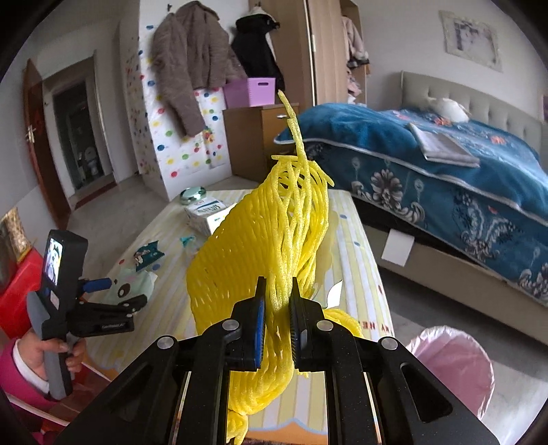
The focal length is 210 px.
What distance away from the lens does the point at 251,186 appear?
1.55m

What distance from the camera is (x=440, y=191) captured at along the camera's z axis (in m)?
0.38

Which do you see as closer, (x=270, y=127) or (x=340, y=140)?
(x=340, y=140)

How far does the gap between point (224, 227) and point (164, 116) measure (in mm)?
1472

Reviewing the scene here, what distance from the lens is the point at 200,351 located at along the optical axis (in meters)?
0.06

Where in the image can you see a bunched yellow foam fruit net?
(260, 246)

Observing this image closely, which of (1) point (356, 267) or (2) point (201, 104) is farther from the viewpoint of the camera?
(2) point (201, 104)

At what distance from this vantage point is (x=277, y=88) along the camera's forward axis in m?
1.38

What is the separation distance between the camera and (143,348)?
0.621 ft

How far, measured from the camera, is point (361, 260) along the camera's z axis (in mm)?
303

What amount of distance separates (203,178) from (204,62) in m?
0.93

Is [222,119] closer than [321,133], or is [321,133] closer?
[321,133]

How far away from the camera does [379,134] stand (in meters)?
0.43

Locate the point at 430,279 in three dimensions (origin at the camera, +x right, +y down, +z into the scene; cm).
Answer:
(48.7, 14.9, 52.8)

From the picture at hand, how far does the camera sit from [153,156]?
129.9 cm

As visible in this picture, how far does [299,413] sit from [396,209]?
0.52m

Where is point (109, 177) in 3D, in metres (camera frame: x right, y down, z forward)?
(-2.881, -0.950, 2.698)

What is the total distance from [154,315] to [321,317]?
0.24 m

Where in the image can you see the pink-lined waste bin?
(456,363)
